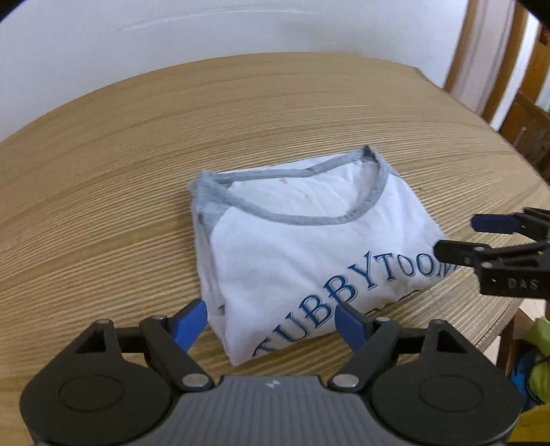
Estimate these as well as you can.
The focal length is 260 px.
<question>Distance, the surface at (416, 92) to the surface at (285, 106)? Answer in centimetres.</question>
<answer>44.6</answer>
<question>Which one is deeper in the image, the surface at (248, 340) or the surface at (102, 189)?</question>
<answer>surface at (102, 189)</answer>
<question>Along the viewing direction, how far away is the surface at (285, 106)? Answer in centimetres.</question>
<answer>42.8</answer>
<question>Depth estimate for the surface at (201, 48), please. Answer in centimetres.</question>
<answer>49.3</answer>
<question>Estimate the real-world distance between the surface at (248, 340) and the surface at (102, 189). Answer in centimetres.</question>
<answer>29.0</answer>
<question>From where this photo was taken, how far away is the surface at (399, 421)? Answer in centimetres.</question>
<answer>4.1</answer>
